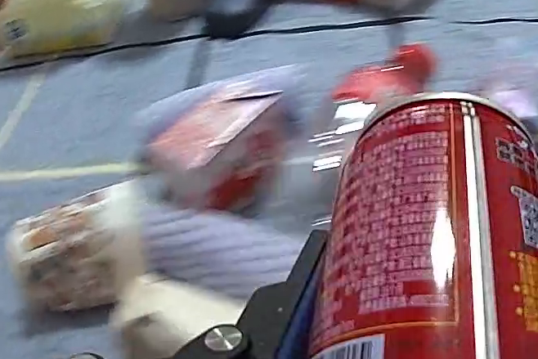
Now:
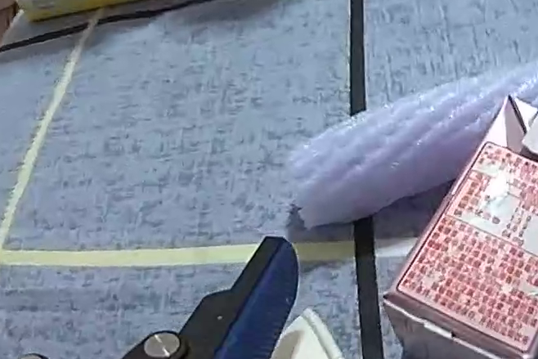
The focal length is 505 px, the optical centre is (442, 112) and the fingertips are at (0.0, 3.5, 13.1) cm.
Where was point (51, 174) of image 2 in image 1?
[17, 138]
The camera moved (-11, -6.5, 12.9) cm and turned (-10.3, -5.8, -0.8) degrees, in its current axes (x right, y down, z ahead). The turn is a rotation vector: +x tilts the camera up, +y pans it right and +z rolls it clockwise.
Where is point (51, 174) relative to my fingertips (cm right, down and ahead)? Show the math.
Same point in image 1: (17, 138)
Lens distortion: significant, but it mostly cancels in the depth
With the camera's turn undone = (17, 138) rotated by (10.3, 5.8, 0.8) degrees = (95, 43)
Disparity in y = 43 - 174 = -131 px
Pixels from centre = 43 - 112 = -69 px
Depth = (focal length * move down - pixels from centre * move ahead) / disparity = (505 * (-6.5) - (-69) * 12.9) / (-131) = (-3282.5 - (-890.1)) / (-131) = -2392.4 / (-131) = 18.3 cm
Right of the camera ~ -18.4 cm
Down from the camera ~ 2.9 cm
From the fingertips = (right, down, depth) - fingertips = (-18.4, 2.9, 18.3) - (0.0, 3.5, 13.1) = (-18.4, -0.6, 5.2) cm
Would the fingertips close on that exact spot? no
